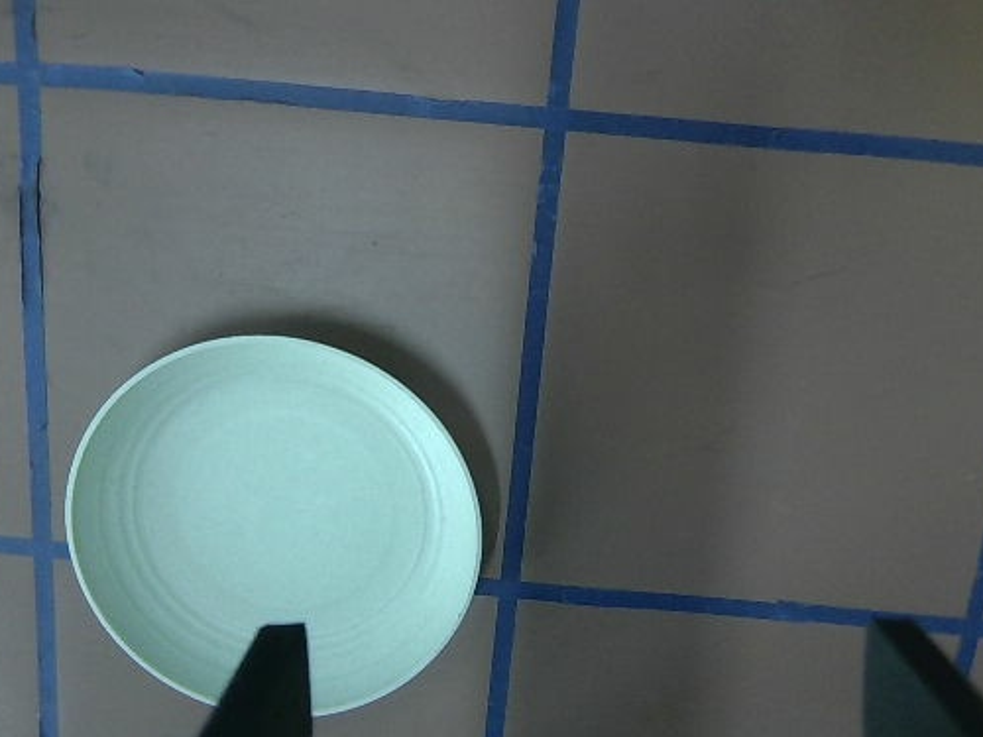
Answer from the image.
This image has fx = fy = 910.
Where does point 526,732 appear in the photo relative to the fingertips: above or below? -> In the photo, point 526,732 is below the fingertips.
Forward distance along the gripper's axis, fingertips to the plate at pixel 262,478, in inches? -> 11.4 in in the pointing direction.
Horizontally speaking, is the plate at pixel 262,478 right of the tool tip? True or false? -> false
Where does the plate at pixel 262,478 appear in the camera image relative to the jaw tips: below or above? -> The plate at pixel 262,478 appears above the jaw tips in the camera image.
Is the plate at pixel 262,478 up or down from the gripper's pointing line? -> Shift down.
